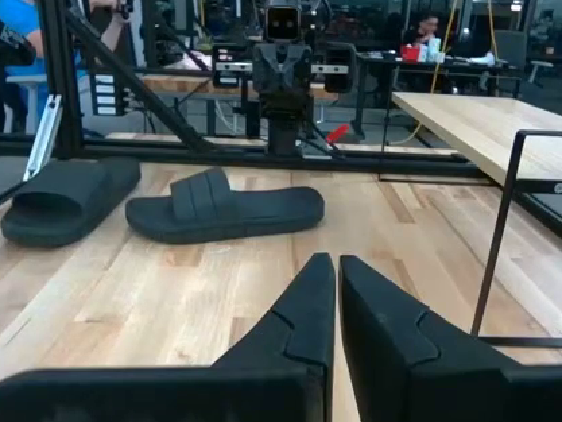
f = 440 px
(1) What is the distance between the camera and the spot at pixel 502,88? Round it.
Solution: 448 centimetres
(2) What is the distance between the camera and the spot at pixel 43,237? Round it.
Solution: 47 centimetres
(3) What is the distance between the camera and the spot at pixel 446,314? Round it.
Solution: 40 centimetres
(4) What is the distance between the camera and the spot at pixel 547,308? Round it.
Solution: 41 centimetres
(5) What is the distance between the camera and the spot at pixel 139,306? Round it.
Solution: 40 centimetres
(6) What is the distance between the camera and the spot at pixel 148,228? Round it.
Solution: 50 centimetres
